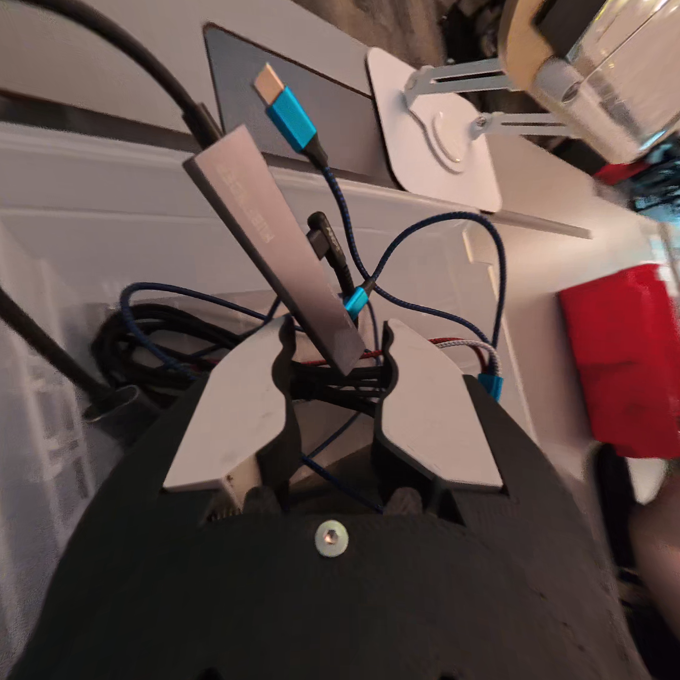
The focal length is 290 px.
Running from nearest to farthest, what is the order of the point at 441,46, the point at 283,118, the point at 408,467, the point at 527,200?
the point at 408,467, the point at 283,118, the point at 527,200, the point at 441,46

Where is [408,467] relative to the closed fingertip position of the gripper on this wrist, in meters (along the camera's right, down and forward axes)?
(0.016, 0.039, -0.078)

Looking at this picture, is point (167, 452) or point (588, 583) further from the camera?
point (167, 452)

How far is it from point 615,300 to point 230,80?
559 mm

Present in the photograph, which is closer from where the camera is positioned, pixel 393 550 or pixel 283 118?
pixel 393 550

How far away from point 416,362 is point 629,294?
0.51 meters

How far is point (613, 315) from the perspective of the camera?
1.428ft

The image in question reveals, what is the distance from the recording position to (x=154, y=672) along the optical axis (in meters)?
0.04

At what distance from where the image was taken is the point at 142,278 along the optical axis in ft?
0.51

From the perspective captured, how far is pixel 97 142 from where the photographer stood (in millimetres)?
72

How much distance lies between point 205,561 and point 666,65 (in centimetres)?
40.9

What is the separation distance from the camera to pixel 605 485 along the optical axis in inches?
17.86

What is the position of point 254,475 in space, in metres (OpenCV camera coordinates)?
(-0.020, 0.032, 0.067)

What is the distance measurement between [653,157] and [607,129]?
6080 millimetres

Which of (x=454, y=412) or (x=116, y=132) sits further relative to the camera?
(x=116, y=132)

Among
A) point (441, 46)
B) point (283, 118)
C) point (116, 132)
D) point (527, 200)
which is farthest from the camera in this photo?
point (441, 46)

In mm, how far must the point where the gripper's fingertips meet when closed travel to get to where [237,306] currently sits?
70

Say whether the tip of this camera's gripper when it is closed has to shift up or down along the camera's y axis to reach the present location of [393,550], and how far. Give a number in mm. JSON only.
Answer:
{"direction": "down", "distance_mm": 45}

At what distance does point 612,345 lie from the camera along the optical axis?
0.44 m

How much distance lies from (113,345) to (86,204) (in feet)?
0.24

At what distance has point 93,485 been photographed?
102 mm

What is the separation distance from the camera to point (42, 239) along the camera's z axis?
93mm

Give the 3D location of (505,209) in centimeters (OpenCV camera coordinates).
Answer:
(25.2, -19.9, 43.4)

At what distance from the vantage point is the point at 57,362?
0.259ft

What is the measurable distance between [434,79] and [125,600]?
0.41 m

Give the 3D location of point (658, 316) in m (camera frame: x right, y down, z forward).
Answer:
(0.595, -0.043, 0.533)

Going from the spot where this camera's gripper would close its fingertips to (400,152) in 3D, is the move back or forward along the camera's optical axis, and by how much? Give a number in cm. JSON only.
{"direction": "forward", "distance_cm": 15.8}
